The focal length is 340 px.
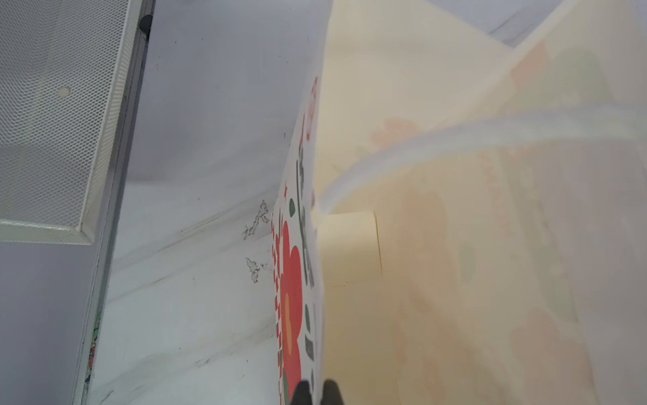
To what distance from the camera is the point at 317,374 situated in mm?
86

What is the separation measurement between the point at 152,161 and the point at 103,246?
0.113 metres

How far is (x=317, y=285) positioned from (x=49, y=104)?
360 mm

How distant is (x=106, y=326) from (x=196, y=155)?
213 millimetres

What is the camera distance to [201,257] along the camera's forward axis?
1.310ft

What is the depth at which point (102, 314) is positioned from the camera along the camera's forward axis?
0.397 meters

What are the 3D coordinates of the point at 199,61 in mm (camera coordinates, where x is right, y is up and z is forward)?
(-169, 179, 468)

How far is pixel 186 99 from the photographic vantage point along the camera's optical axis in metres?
0.455

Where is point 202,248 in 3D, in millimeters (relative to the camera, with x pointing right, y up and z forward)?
(-143, -50, 402)

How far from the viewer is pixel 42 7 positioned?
32.3 centimetres

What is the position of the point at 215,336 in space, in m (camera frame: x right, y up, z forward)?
(-0.120, -0.138, 0.375)

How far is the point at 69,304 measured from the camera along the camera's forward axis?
15.57 inches

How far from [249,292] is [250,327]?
0.115 ft

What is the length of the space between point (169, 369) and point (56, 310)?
14.4cm

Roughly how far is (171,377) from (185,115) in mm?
296

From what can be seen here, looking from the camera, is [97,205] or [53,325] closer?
[97,205]

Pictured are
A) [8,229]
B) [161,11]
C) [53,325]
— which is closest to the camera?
[8,229]

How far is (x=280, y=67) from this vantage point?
0.453 metres

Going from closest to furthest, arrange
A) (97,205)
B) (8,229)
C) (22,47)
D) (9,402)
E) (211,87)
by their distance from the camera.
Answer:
(8,229) < (97,205) < (22,47) < (9,402) < (211,87)

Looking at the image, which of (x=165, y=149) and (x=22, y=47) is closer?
(x=22, y=47)

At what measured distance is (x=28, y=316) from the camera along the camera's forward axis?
346 millimetres

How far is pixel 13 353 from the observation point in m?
0.329

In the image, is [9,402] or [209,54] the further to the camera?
[209,54]
